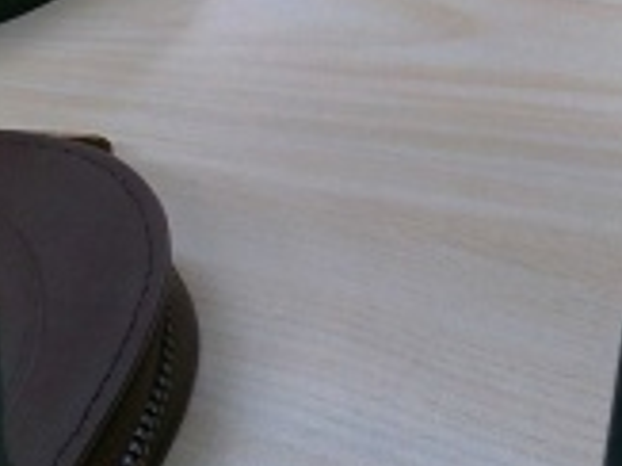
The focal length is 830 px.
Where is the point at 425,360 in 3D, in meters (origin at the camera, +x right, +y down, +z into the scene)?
(0.020, 0.023, 0.147)

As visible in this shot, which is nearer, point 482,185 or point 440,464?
point 440,464

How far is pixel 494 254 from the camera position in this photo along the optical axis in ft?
0.518

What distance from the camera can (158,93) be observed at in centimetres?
19.5

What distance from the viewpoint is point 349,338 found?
15.2cm

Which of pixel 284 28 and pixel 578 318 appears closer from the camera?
pixel 578 318

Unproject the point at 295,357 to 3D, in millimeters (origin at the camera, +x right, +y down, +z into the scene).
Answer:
(-3, 23, 151)

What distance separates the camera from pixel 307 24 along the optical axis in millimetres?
201

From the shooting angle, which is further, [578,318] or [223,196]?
[223,196]

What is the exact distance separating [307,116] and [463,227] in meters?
0.044

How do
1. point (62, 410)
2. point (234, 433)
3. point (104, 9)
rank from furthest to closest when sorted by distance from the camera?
point (104, 9), point (234, 433), point (62, 410)

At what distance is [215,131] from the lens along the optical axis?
0.185m

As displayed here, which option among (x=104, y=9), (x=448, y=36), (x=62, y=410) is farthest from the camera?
(x=104, y=9)

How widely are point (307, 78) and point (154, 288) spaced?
76 millimetres

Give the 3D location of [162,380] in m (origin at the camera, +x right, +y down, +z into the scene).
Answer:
(-0.025, 0.025, 0.135)

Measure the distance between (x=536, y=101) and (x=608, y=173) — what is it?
0.075 feet

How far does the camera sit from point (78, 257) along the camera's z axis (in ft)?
0.447

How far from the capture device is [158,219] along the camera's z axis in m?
0.140

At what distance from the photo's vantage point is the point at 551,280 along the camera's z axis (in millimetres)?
153

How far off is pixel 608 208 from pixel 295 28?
8.3 cm

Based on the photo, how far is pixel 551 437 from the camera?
13.6 cm

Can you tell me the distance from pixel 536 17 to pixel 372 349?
0.288 ft

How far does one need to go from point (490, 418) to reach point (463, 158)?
0.056 metres
